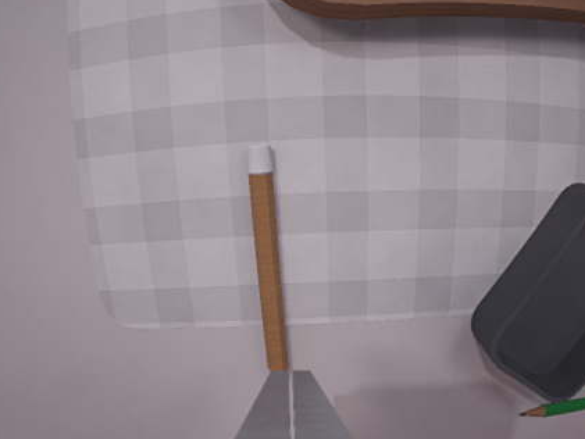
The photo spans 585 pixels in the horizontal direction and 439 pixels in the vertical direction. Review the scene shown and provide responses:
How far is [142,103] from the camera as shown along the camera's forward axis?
174mm

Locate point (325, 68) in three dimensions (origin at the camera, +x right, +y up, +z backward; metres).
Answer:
(0.013, 0.060, -0.170)

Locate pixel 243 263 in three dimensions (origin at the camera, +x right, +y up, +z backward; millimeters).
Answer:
(-21, -19, -190)

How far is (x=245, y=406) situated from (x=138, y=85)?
15.9 cm

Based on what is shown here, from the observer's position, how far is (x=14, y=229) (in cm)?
18.7

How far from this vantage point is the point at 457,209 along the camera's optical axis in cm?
18.3

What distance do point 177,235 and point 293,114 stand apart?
2.77 inches

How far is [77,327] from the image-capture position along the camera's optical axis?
0.198 metres

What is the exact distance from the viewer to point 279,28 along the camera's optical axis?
6.56 inches

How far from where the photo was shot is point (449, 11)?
0.155 m

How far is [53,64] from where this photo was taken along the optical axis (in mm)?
169

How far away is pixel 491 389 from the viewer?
0.676ft
